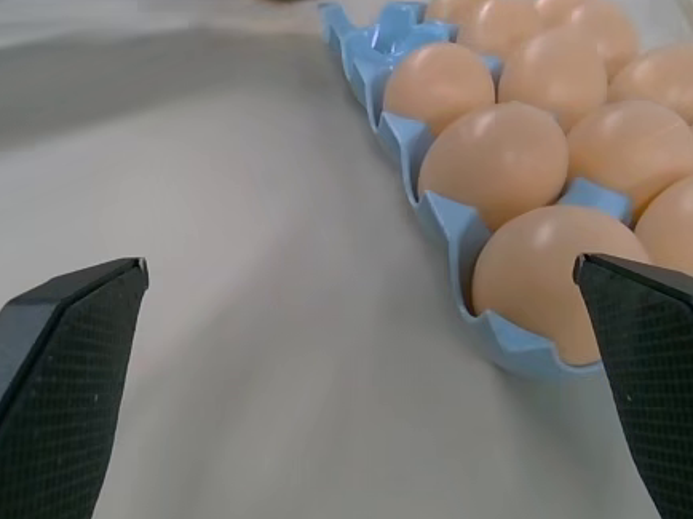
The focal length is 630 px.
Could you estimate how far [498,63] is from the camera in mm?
256

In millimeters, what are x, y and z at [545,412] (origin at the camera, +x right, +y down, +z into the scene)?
(51, 39, 165)

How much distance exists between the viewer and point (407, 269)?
0.678ft

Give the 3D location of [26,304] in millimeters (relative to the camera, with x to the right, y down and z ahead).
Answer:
(-38, 5, 75)

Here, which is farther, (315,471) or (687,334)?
(315,471)

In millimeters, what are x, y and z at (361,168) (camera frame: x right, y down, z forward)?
(6, -37, 252)

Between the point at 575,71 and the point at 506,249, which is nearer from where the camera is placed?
the point at 506,249

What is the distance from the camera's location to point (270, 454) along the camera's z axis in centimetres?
14.8

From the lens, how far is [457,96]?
217mm

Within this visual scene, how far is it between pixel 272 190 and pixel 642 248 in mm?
128

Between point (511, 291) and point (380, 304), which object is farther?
point (380, 304)

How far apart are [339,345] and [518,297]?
0.051 metres

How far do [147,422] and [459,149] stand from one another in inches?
4.58

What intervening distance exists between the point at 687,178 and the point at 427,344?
90 millimetres

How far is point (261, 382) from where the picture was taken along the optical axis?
16.4cm

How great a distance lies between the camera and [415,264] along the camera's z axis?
209 mm

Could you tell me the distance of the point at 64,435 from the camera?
7.2cm

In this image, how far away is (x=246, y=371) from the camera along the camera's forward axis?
166mm

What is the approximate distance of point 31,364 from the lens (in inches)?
2.58

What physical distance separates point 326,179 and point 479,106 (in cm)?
6.3

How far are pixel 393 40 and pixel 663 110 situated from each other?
14.9 cm

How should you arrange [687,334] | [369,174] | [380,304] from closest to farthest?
[687,334]
[380,304]
[369,174]

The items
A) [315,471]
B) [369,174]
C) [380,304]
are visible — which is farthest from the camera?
[369,174]
